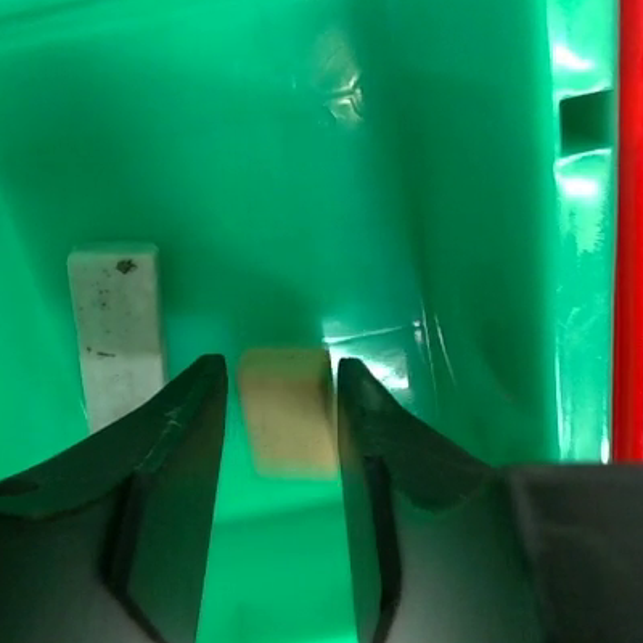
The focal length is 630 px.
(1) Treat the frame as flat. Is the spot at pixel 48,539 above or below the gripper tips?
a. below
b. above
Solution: a
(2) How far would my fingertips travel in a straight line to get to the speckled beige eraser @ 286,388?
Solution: 0.9 cm.
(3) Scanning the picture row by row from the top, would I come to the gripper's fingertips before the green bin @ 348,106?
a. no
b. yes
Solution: a
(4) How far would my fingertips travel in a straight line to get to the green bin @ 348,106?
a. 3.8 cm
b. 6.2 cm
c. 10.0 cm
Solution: b
